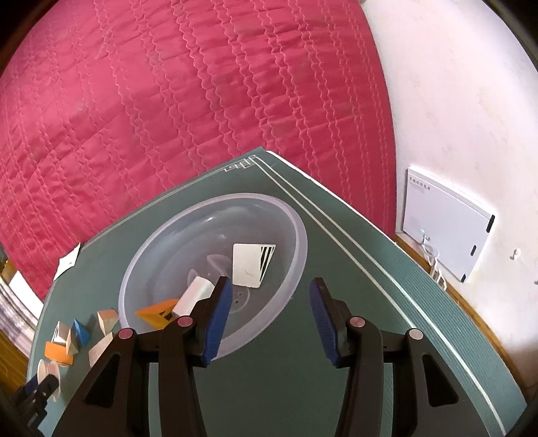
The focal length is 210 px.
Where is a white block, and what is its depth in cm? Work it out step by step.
Position in the image: (251, 258)
Edges: (253, 287), (254, 244)
Size in pixels = √((254 − 253)² + (287 − 244)²) = 43 px
True size ≈ 4.2 cm
Depth = focal length × true size ÷ size in pixels = 210 × 4.2 ÷ 43 = 20.5 cm
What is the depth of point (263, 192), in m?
0.339
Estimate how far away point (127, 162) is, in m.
0.428
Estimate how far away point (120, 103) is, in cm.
33.9
